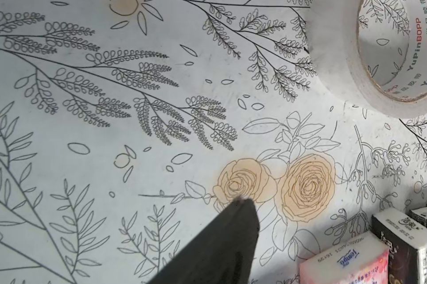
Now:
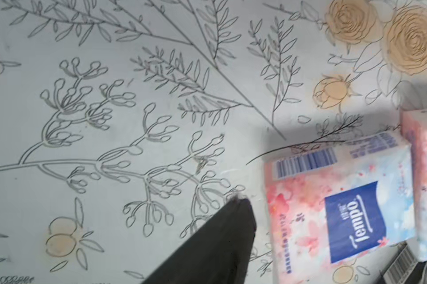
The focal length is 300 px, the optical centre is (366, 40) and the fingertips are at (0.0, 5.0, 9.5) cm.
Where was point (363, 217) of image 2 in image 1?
out of view
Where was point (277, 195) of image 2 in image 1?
out of view
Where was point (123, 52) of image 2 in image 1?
out of view
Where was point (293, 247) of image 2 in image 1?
out of view
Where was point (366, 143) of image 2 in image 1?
out of view
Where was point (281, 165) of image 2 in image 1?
out of view
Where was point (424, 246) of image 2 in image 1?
out of view
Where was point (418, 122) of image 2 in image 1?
[313, 280]
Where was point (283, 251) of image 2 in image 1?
out of view
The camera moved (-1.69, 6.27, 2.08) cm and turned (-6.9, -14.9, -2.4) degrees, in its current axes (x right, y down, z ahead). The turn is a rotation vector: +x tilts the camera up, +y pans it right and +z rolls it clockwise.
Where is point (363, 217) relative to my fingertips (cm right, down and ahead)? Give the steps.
Match in image 1: out of view, so can't triangulate
Depth by eye: about 15.0 cm
Right of the camera: about -0.1 cm
Down from the camera: about 8.3 cm
Offset = (right, down, depth) - fingertips = (-0.1, 8.3, 15.0) - (0.0, 5.0, 9.5) = (-0.1, 3.3, 5.5) cm
Between the fingers? no
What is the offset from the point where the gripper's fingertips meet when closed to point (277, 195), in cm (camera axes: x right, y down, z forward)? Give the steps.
Match in image 1: out of view, so can't triangulate
Depth by eye: about 13.5 cm
Right of the camera: about -4.0 cm
Down from the camera: about 6.5 cm
Offset = (right, down, depth) - fingertips = (-4.0, 6.5, 13.5) - (0.0, 5.0, 9.5) = (-4.0, 1.5, 4.0) cm
Between the fingers? no
